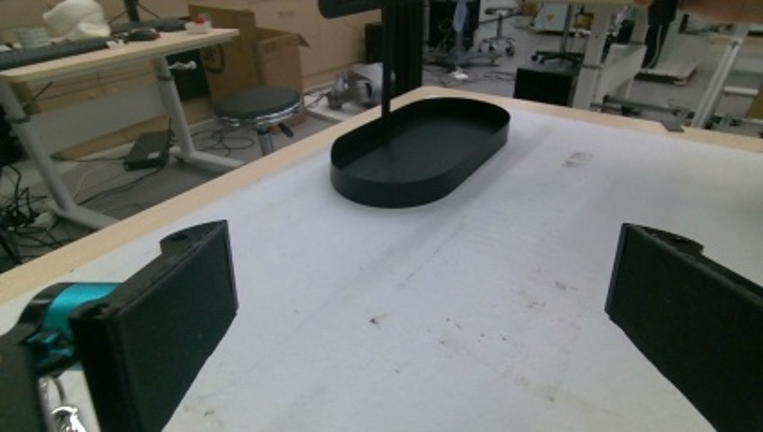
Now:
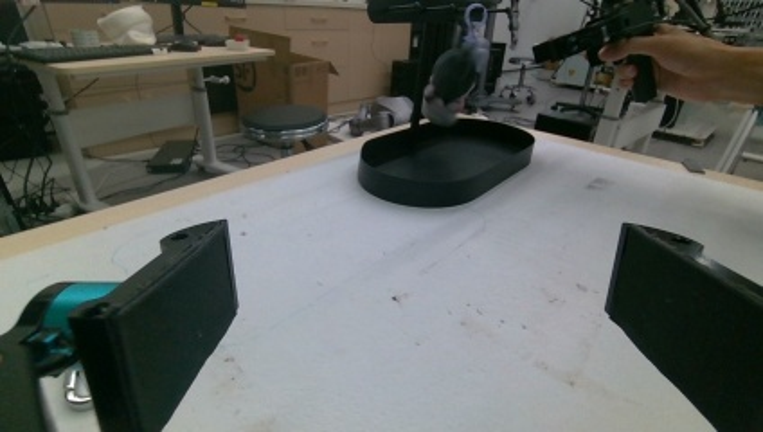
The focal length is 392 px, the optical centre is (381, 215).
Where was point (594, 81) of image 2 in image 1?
[574, 25]
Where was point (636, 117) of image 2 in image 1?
[617, 62]
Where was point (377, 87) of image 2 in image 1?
[351, 53]
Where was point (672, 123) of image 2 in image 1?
[653, 62]
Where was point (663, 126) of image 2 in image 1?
[645, 67]
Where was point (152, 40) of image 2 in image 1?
[105, 31]
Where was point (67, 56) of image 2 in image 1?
[16, 60]
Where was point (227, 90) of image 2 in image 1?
[196, 75]
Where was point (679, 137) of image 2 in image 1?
[661, 77]
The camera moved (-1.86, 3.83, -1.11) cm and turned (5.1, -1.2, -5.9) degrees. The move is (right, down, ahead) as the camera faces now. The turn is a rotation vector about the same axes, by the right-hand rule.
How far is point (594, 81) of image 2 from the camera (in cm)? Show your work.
Same point in image 1: (574, 25)
Lens distortion: small
With the camera's turn undone = (574, 25) rotated by (-5.1, 1.2, 5.9) degrees = (594, 85)
Shift in y = 85 − 81 = 4 px, too small to triangulate
Depth ≈ 358.4 cm
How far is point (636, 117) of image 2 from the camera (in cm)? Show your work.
Same point in image 1: (617, 62)
Lens distortion: small
With the camera's turn undone = (617, 62) rotated by (-5.1, 1.2, 5.9) degrees = (634, 124)
Shift in y = 124 − 117 = 7 px, too small to triangulate
Depth ≈ 211.6 cm
